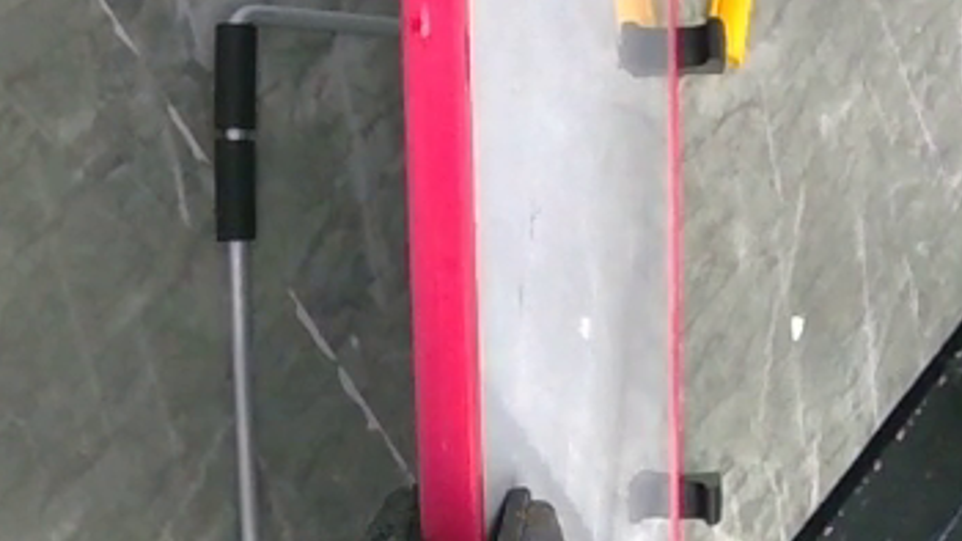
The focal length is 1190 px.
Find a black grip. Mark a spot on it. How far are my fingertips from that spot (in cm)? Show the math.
Where the fingertips would meet: pixel (478, 523), depth ~ 14.9 cm
Black grip: pixel (235, 34), depth ~ 30.3 cm
Ahead = object depth - fingertip depth = 30.3 - 14.9 = 15.4 cm
Right of the fingertips ~ -6.9 cm
Down from the fingertips ~ -10.7 cm
Distance = sqrt(ahead**2 + right**2 + down**2) = sqrt(15.4**2 + (-6.9)**2 + (-10.7)**2) = 20.0 cm
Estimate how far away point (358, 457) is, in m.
0.344
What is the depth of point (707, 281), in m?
0.433
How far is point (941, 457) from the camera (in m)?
0.545
